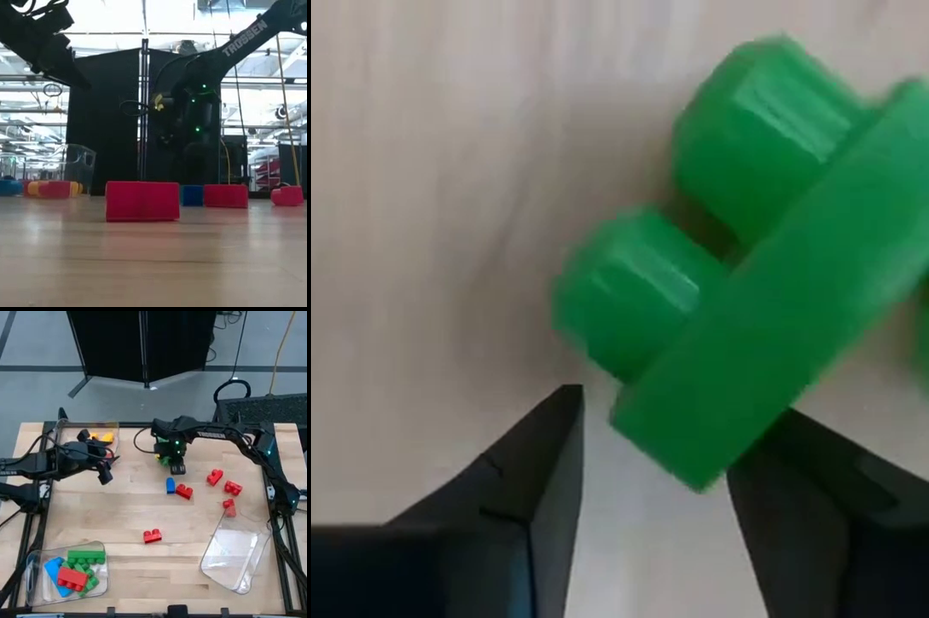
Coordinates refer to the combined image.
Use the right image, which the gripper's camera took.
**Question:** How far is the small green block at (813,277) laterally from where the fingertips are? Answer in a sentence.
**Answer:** Taken left-right from the claw, the small green block at (813,277) is located 18 mm to the right.

